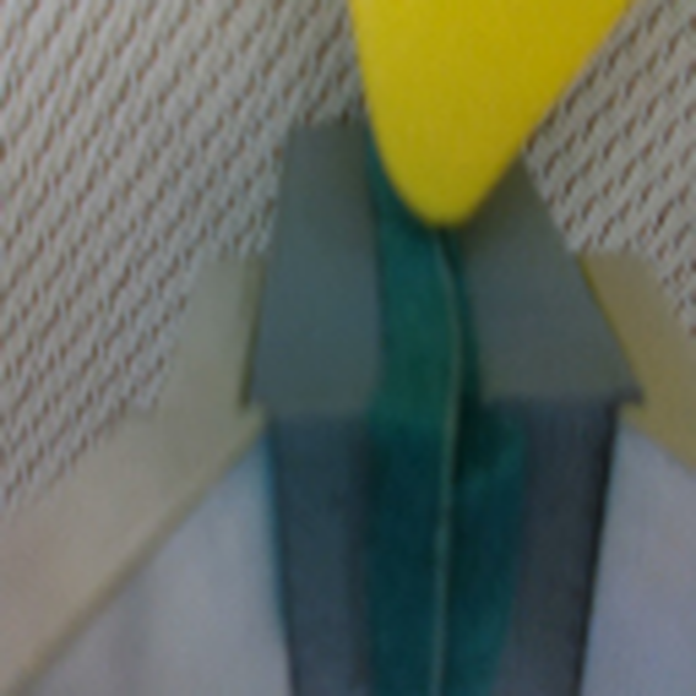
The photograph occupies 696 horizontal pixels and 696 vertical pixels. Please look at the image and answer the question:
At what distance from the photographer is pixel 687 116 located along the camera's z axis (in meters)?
0.092

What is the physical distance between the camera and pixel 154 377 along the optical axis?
106 mm

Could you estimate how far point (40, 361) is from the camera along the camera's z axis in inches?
4.08

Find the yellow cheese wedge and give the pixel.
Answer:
(470, 95)
